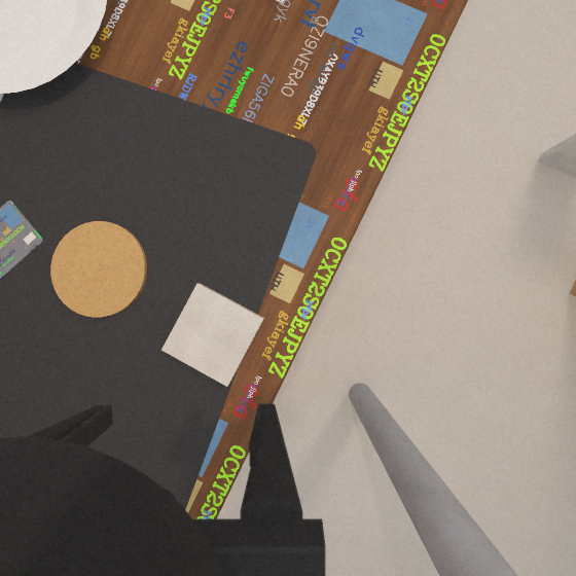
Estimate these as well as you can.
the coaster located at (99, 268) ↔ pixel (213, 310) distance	11.7 cm
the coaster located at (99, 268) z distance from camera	25.8 cm
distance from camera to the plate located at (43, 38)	26.8 cm
